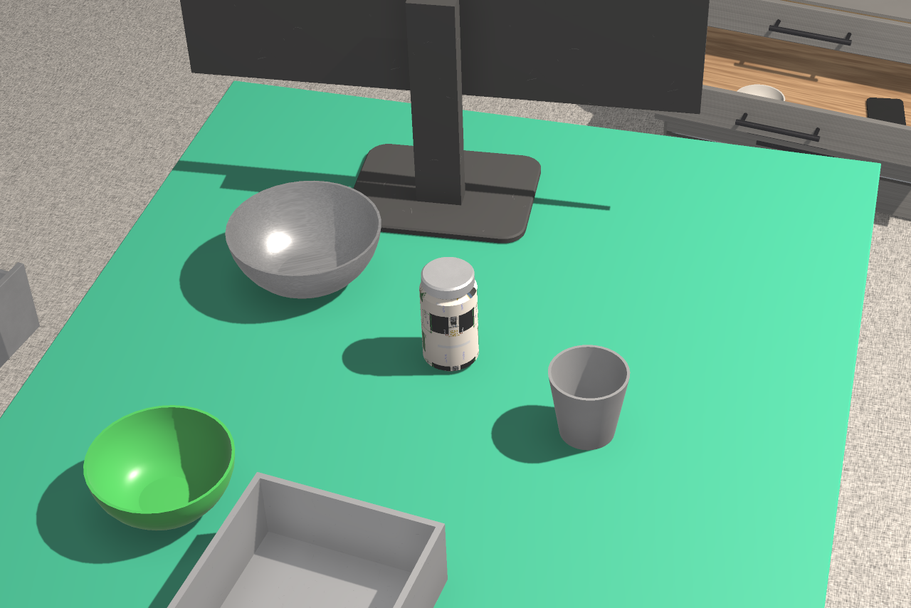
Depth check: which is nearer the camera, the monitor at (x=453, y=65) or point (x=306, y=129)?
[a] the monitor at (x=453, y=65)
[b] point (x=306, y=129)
a
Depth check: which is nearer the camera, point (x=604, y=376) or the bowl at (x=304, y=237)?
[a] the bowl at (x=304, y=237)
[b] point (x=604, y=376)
b
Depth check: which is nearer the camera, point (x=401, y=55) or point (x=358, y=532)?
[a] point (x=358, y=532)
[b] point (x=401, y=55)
a
